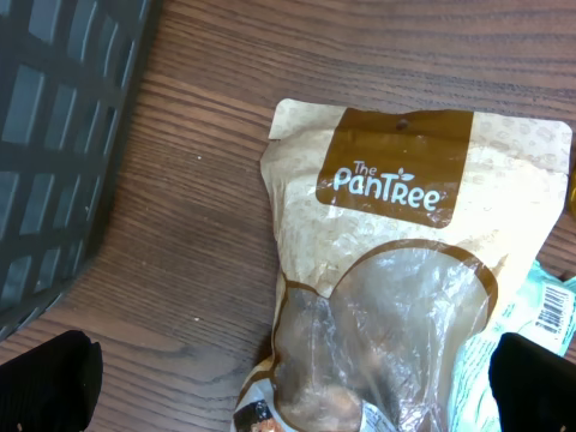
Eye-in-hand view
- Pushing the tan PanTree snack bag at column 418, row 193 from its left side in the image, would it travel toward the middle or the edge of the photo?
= the edge
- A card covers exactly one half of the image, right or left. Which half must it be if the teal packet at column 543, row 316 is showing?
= left
